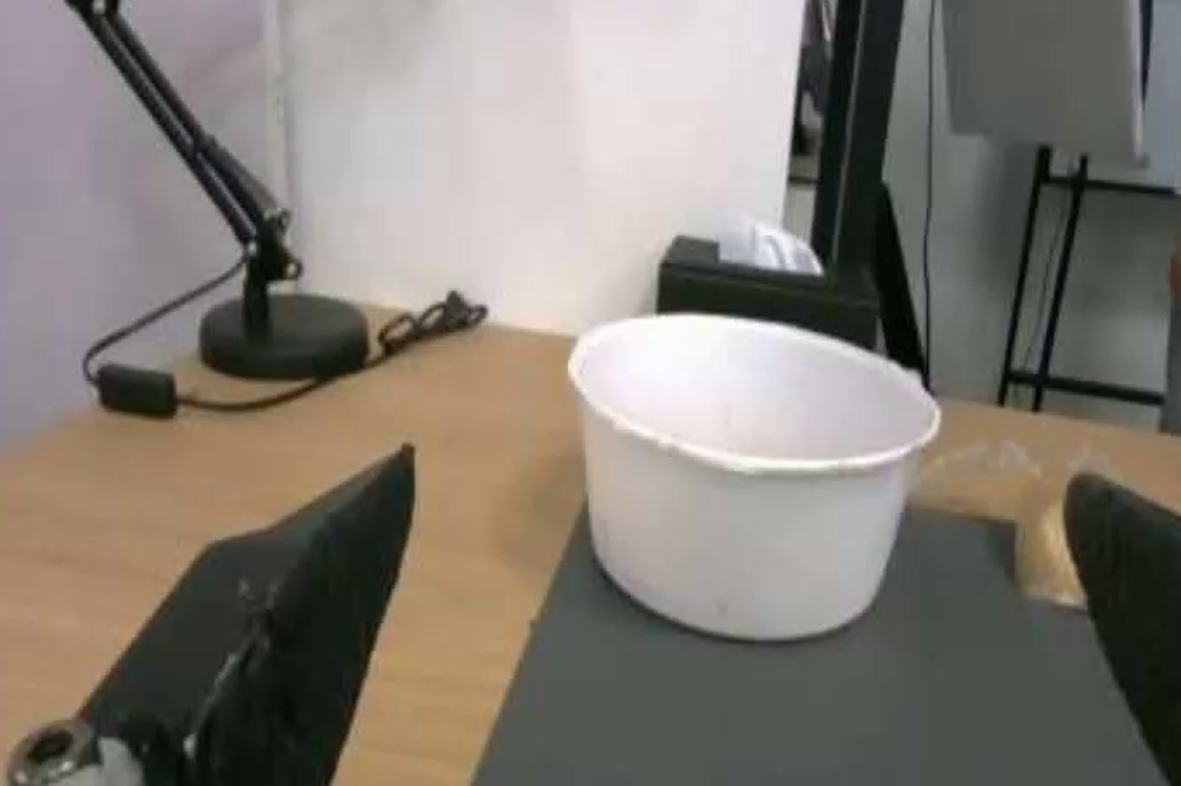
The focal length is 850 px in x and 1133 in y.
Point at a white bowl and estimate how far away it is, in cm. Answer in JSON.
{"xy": [802, 414], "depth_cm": 60.7}
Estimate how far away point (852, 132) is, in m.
0.943
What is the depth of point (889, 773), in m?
0.406
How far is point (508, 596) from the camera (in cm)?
50.3
